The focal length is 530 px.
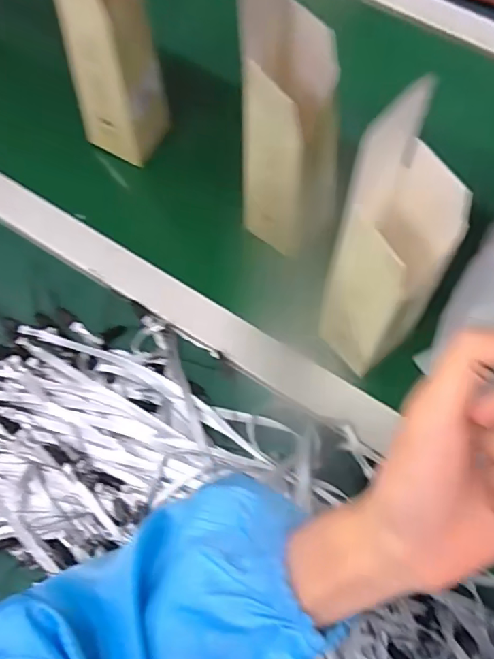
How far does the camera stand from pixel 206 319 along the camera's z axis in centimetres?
49.4

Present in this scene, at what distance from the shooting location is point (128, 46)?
1.630ft

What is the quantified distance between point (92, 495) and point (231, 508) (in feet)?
0.573

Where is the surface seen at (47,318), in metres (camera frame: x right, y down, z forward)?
(-0.188, -0.006, 0.503)

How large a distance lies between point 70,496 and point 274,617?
23.0 cm

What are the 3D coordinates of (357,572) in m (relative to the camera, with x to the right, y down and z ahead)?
(0.050, 0.112, 0.229)

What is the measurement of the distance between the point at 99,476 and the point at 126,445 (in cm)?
3.4

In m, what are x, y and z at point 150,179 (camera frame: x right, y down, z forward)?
(-0.116, -0.173, 0.665)

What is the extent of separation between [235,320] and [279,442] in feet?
0.396

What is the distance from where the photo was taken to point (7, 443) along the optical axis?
441 mm

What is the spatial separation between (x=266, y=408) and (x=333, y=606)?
226 millimetres

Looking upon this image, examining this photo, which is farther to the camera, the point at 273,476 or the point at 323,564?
the point at 273,476

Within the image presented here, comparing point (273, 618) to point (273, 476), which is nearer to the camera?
point (273, 618)

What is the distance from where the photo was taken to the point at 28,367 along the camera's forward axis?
18.50 inches

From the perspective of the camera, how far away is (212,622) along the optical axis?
269 mm

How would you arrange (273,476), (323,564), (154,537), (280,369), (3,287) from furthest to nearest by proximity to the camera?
(3,287) → (280,369) → (273,476) → (154,537) → (323,564)

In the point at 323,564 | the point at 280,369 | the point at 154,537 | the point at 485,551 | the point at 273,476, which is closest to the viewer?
the point at 485,551

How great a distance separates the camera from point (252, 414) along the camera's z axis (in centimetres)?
45.9

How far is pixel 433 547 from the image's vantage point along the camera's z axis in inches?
8.42

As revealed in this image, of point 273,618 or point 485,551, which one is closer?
point 485,551

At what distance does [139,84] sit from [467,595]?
51.4 cm

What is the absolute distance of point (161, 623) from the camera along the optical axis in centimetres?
28.0

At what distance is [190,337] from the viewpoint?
1.596 ft
